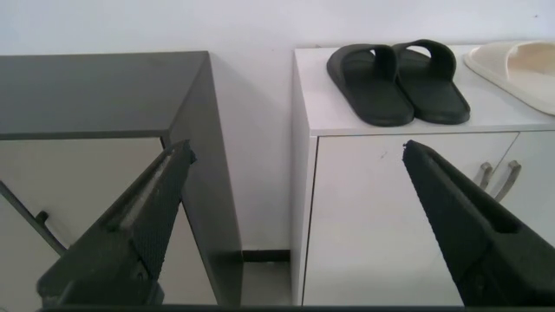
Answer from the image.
**Question:** Compute the depth of the spot at pixel x=280, y=49 in camera coordinates. Measure in cm.
**Answer:** 45.8 cm

**Question:** Estimate the distance between the camera and the spot at pixel x=207, y=130. Measure in cm.
**Answer:** 44.4 cm

**Question:** Which is nearer in depth, the spot at pixel x=374, y=186 or the spot at pixel x=208, y=136?
**Answer:** The spot at pixel x=374, y=186

**Question:** By what amount is the spot at pixel x=61, y=57 deeper than the spot at pixel x=361, y=126, in cm?
**Answer:** 16.1 cm

**Question:** In this picture, how far from the camera is the spot at pixel x=205, y=91, in cm?
**Answer:** 42.8 cm

